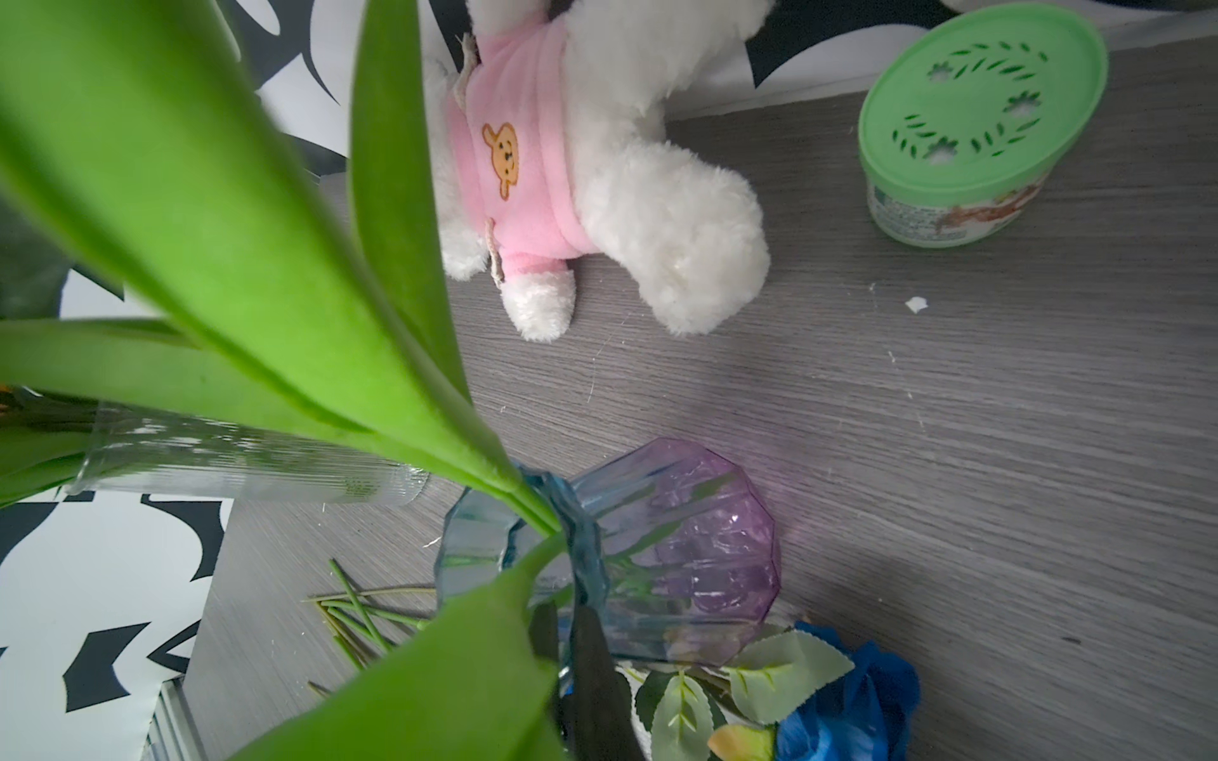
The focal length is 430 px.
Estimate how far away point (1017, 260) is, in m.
0.180
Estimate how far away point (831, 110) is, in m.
0.234
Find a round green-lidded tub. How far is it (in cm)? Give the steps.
Position in the image: (983, 101)
Edge pixels: (896, 61), (1048, 171)
Apparent span = sqrt((1048 - 896)^2 + (171 - 61)^2) = 188 px
Actual span ≈ 6.7 cm
Depth = focal length * actual span / apparent span = 430 * 6.7 / 188 = 15.3 cm
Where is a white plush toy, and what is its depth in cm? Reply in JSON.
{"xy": [560, 175], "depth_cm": 23.3}
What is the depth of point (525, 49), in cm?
23.6
